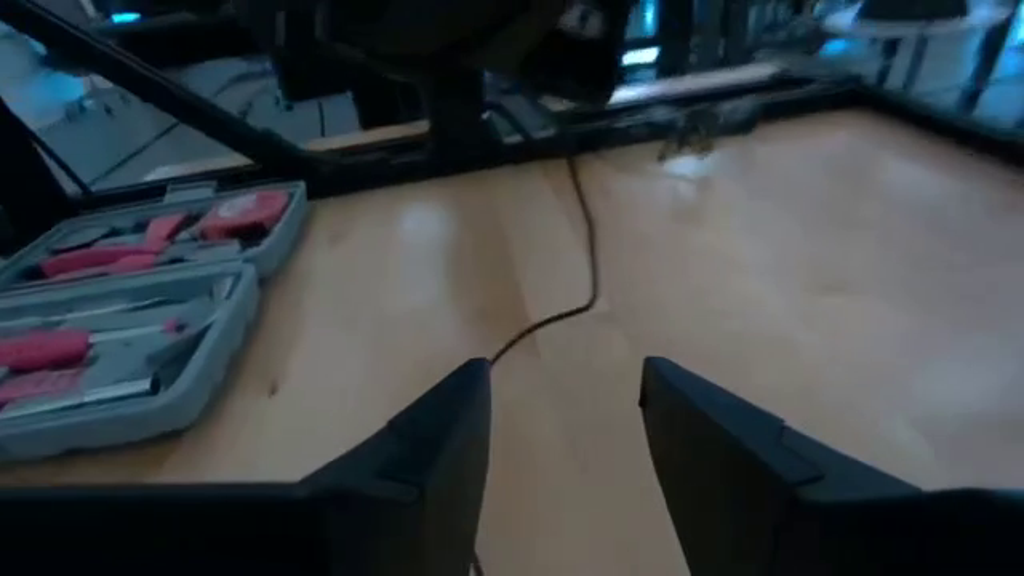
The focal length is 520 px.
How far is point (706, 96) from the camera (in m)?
0.502
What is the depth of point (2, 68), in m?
2.892
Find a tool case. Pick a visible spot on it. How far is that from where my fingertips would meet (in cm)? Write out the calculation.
Where the fingertips would meet: at (566, 377), depth ≈ 10.9 cm
Tool case: at (204, 226), depth ≈ 37.1 cm
Forward = object depth - fingertip depth = 37.1 - 10.9 = 26.2 cm
Right of the fingertips ≈ -23.5 cm
Down from the fingertips ≈ -6.4 cm
Distance = √(forward² + right² + down²) = √(26.2² + (-23.5)² + (-6.4)²) = 35.8 cm
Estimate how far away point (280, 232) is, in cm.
36.2
